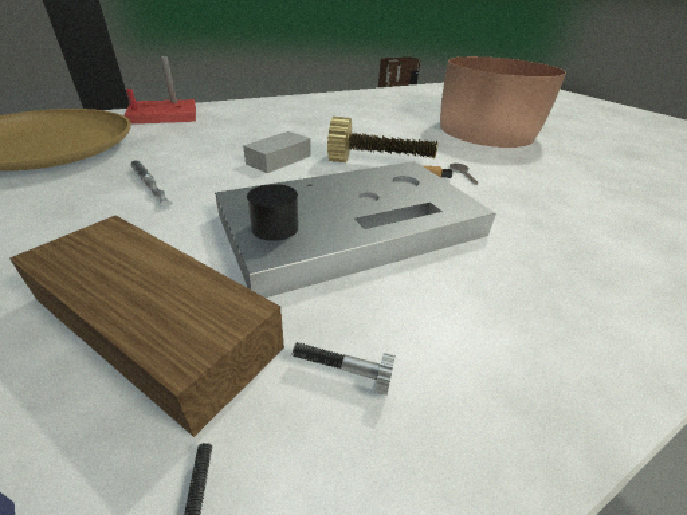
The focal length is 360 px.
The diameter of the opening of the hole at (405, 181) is 0.024 meters.
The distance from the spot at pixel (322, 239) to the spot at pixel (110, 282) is 0.124 meters.
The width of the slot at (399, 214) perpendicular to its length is 0.017 meters.
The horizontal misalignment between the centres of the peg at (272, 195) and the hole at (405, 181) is 0.135 meters.
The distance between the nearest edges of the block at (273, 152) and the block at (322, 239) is 0.069 meters.
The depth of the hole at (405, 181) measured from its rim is 0.004 meters.
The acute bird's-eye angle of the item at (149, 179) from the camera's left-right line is 51°.
